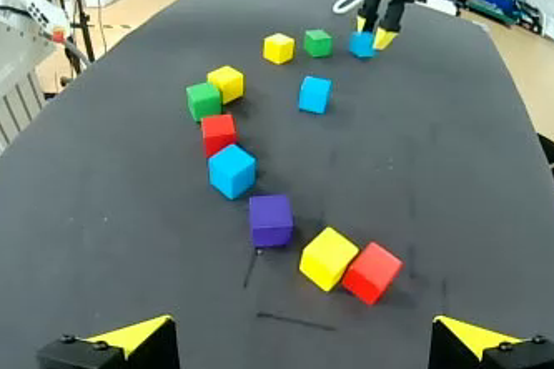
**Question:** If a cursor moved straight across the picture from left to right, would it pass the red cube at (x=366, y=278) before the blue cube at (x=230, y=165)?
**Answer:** no

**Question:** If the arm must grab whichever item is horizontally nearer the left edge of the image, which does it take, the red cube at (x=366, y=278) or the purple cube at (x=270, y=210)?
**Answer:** the purple cube

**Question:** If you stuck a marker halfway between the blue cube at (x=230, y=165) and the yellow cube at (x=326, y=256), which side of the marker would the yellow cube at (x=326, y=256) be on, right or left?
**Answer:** right

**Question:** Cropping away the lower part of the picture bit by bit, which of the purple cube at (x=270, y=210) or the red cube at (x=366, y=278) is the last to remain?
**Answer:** the purple cube

